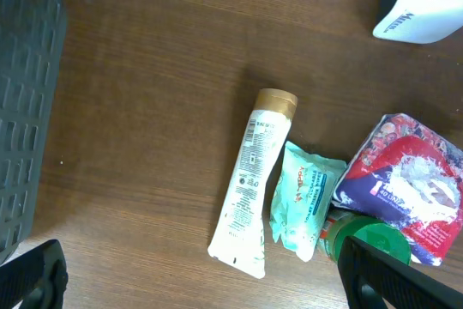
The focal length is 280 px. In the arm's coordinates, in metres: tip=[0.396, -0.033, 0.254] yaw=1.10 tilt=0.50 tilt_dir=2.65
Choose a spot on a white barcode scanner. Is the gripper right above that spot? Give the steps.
White barcode scanner: pixel (419, 21)
Going straight down, the gripper lands at: (200, 189)
Error right in the image ≈ 0.255 m
Error up in the image ≈ 0.200 m
Image right, in the arm's axes = (cos(yaw), sin(yaw)) = (cos(1.10), sin(1.10)) = (0.454, 0.891)
Image up, in the arm's axes = (-sin(yaw), cos(yaw)) = (-0.891, 0.454)
Move = error right × image right + error up × image up = 0.255 × (0.454, 0.891) + 0.200 × (-0.891, 0.454) = (-0.062, 0.318) m
Goal = tip + move = (0.396, -0.033) + (-0.062, 0.318) = (0.334, 0.285) m
Length of the move = √((-0.062)² + 0.318²) = 0.324 m
Lined up (within 0.02 m)? 0.324 ≥ 0.02, so no
